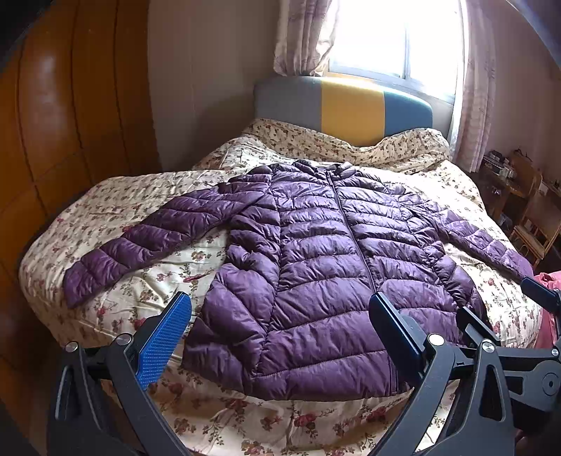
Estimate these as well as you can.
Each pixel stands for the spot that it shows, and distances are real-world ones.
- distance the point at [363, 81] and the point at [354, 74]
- Roughly 93 millimetres
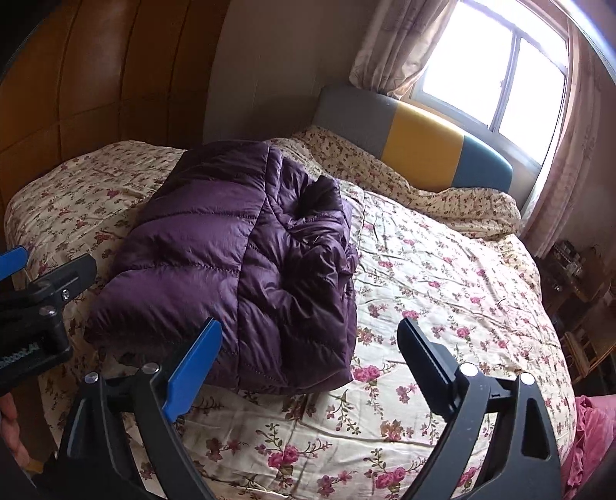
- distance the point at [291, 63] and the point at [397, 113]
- Roughly 687 millimetres
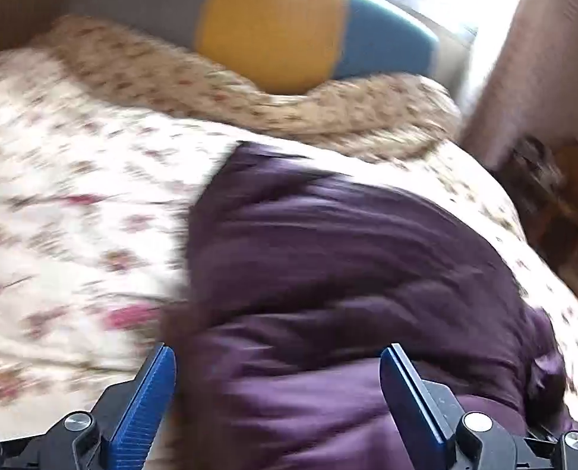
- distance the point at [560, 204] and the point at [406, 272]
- Roughly 1587 millimetres
